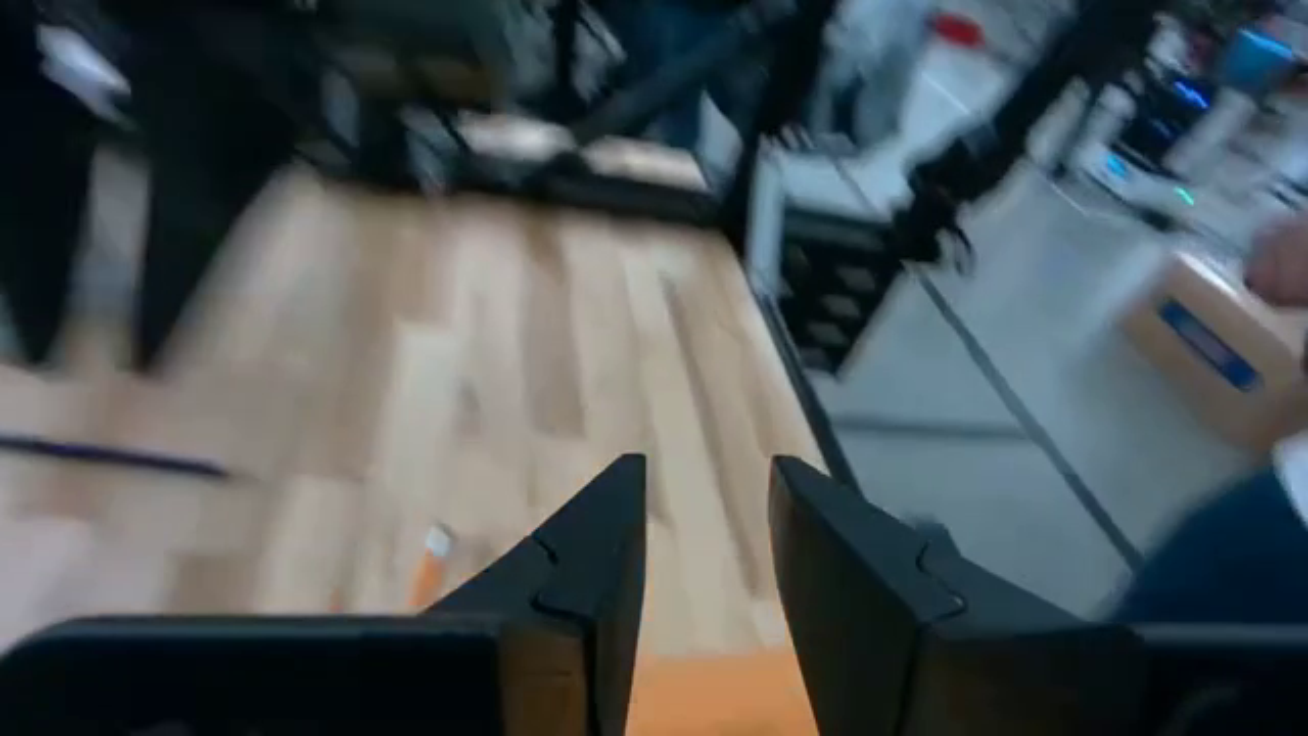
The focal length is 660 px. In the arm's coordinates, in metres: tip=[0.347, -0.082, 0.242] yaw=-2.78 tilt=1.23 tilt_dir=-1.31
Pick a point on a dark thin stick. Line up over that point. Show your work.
Dark thin stick: pixel (103, 458)
Going straight down, the gripper lands: below the image
Gap right in the image ≈ -0.255 m
Gap up in the image ≈ 0.170 m
Image right, in the arm's axes = (cos(yaw), sin(yaw)) = (cos(-2.78), sin(-2.78)) = (-0.935, -0.354)
Image up, in the arm's axes = (-sin(yaw), cos(yaw)) = (0.354, -0.935)
Move = gap right × image right + gap up × image up = -0.255 × (-0.935, -0.354) + 0.170 × (0.354, -0.935) = (0.299, -0.069) m
Goal = tip + move = (0.347, -0.082) + (0.299, -0.069) = (0.646, -0.151) m
Length of the move = √(0.299² + (-0.069)²) = 0.307 m
Lined up before moving (within 0.02 m)? 0.307 ≥ 0.02, so no
